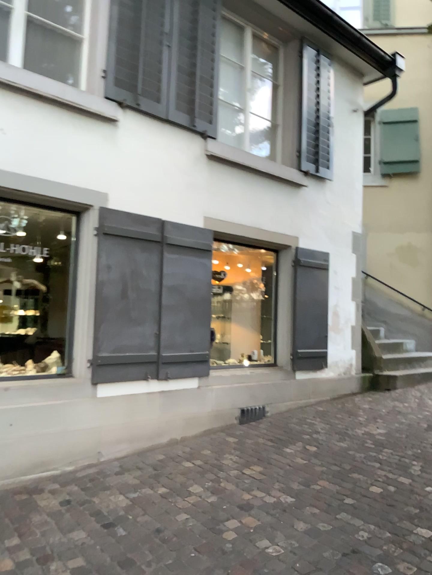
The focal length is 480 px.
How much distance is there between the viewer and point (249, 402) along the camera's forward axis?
4980 mm

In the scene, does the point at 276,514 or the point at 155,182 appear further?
the point at 155,182

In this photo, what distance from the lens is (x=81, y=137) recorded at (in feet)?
12.8

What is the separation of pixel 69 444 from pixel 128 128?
2.68 metres

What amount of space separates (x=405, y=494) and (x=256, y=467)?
1.07 meters

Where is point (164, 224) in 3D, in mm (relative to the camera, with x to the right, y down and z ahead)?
(-462, -516, 4383)

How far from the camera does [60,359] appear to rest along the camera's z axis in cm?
397

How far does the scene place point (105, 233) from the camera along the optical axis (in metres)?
4.01

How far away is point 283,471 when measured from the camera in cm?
366

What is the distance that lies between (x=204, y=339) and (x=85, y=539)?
2.26 metres

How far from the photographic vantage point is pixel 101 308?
13.0 feet

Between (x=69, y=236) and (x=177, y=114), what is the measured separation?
154 cm

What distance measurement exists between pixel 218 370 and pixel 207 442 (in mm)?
860

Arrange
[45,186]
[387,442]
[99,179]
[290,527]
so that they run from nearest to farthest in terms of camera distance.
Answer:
[290,527] → [45,186] → [99,179] → [387,442]

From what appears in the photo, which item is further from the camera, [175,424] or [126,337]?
[175,424]

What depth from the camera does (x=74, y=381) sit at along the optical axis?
3791 mm

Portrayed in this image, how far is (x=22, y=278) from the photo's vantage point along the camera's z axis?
3.95 meters

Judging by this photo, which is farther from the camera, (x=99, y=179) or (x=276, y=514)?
(x=99, y=179)

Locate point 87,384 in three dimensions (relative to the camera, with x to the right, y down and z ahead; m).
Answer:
(-1.02, 0.82, 3.86)

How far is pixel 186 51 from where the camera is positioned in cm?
466

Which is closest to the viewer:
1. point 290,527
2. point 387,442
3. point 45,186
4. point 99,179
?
point 290,527

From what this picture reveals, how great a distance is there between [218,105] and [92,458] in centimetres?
355

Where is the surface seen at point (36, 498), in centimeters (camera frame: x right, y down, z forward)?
(-120, 145, 322)
